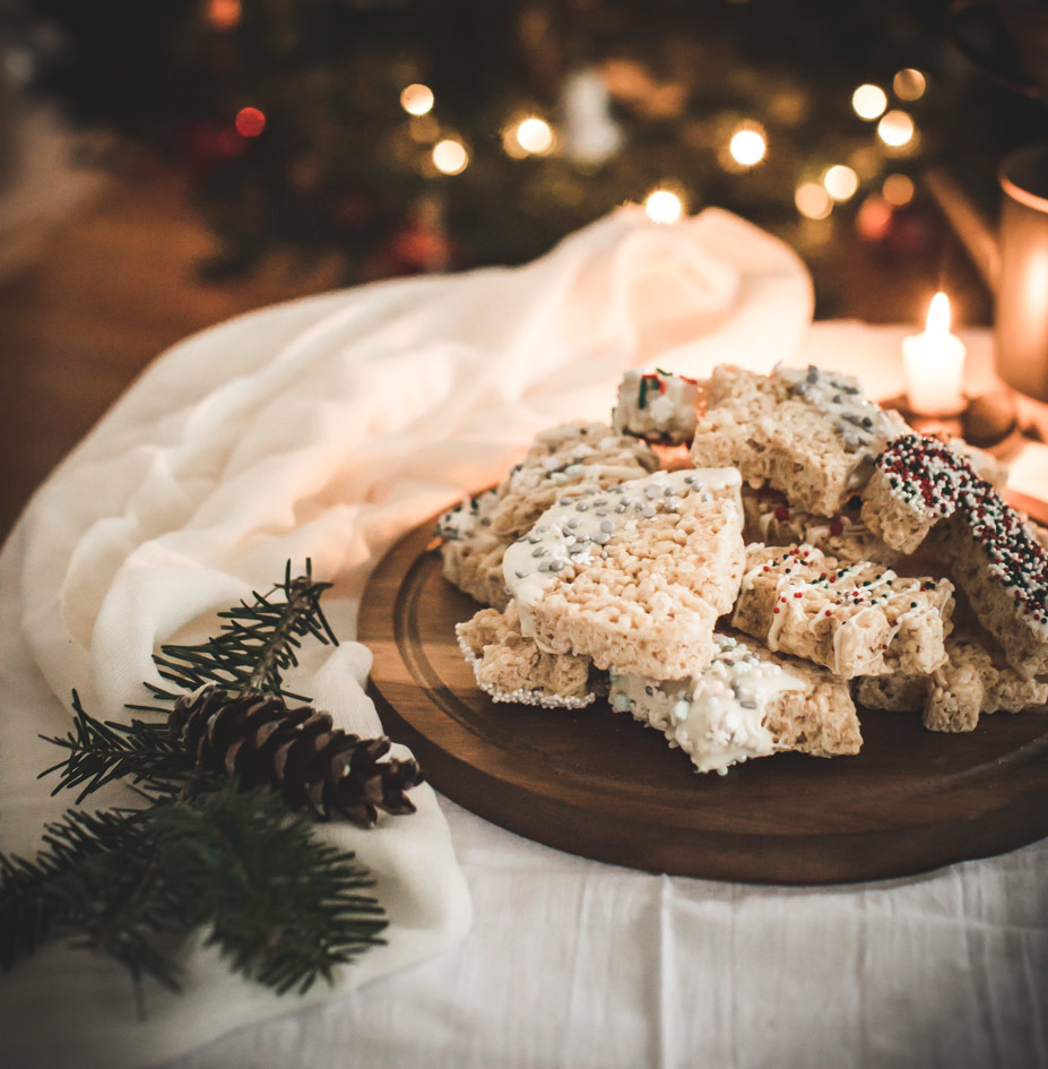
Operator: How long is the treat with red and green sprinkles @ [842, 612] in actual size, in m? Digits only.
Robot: 0.065
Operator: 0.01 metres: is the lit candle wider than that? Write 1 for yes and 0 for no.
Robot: 1
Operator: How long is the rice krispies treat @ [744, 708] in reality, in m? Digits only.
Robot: 0.076
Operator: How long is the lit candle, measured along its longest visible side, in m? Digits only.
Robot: 0.053
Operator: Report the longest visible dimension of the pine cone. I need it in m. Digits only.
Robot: 0.077
